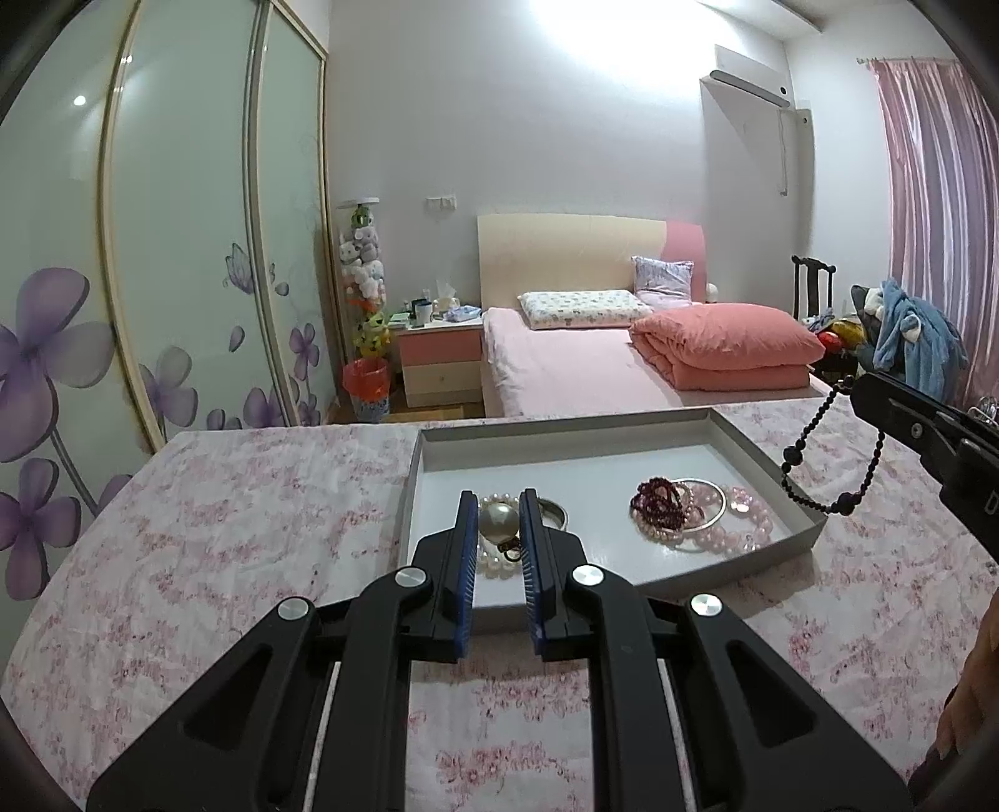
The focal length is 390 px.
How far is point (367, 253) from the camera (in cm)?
186.2
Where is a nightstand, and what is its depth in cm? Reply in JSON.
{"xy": [438, 353], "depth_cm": 199.6}
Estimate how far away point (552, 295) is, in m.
2.022
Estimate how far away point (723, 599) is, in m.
0.207
